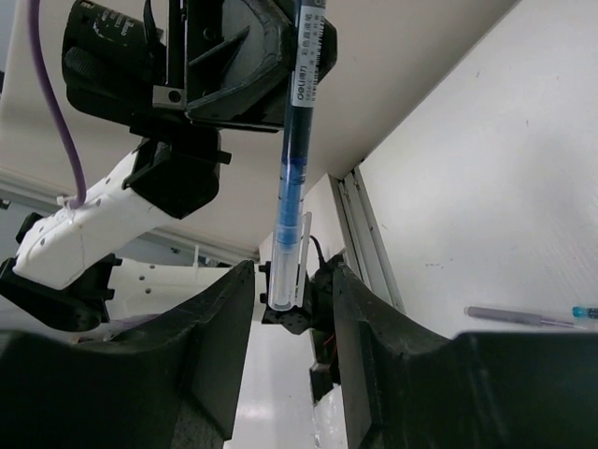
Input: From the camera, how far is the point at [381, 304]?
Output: roughly 9.8 centimetres
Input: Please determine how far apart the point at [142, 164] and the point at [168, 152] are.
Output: roughly 4.3 centimetres
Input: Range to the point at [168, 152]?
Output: roughly 28.8 centimetres
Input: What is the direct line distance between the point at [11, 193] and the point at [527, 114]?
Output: roughly 83.5 centimetres
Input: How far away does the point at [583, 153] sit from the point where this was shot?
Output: roughly 36.6 centimetres
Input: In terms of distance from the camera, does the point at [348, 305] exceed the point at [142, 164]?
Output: no
